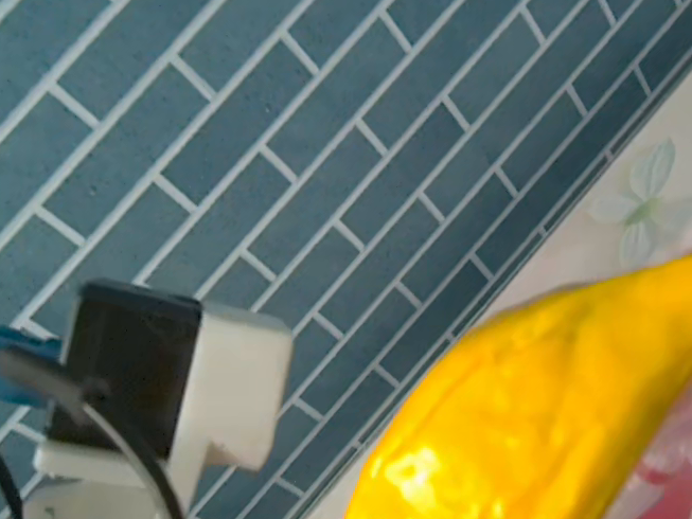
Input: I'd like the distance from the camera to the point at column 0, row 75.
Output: It's 17.8 in away.
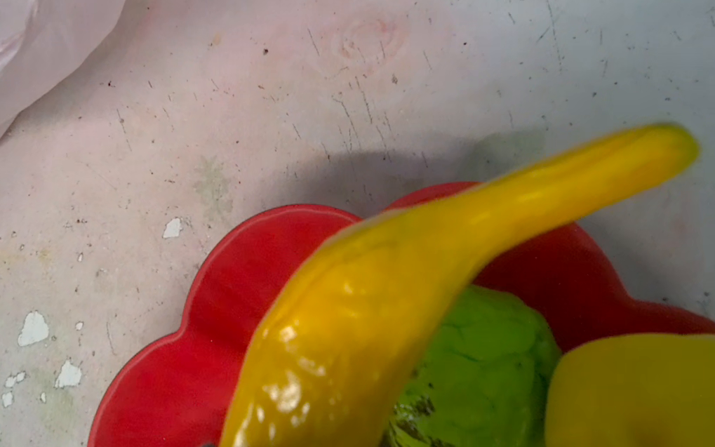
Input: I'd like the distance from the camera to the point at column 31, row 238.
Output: It's 10.3 in away.
